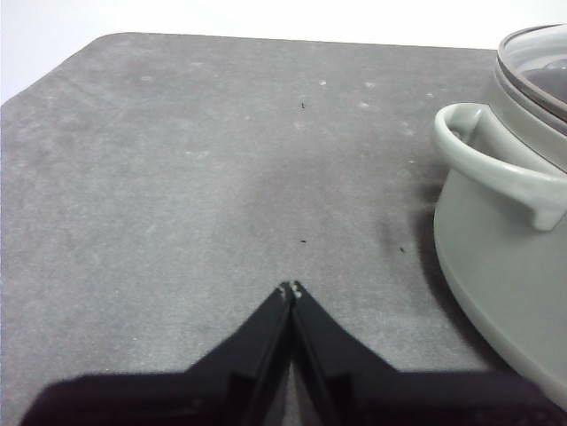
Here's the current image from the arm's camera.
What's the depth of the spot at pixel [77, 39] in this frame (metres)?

0.724 metres.

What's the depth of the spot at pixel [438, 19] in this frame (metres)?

0.698 metres.

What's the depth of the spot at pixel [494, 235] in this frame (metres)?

0.194 metres.

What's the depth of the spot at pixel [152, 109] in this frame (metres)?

0.470 metres.

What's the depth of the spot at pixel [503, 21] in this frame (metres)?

0.699 metres.

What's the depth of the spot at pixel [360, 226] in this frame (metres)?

0.317 metres.

